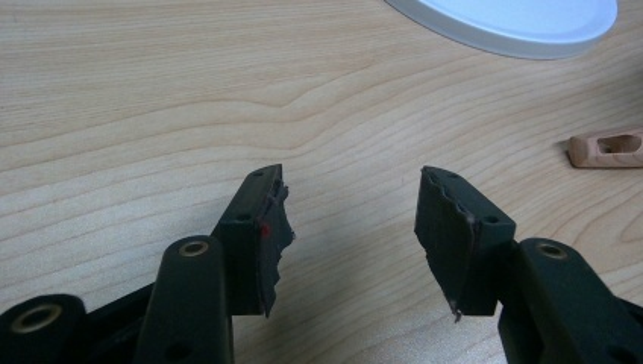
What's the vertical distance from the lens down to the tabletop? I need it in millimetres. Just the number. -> 121
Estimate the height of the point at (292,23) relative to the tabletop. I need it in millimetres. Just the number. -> 0
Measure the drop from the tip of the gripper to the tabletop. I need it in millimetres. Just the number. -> 26
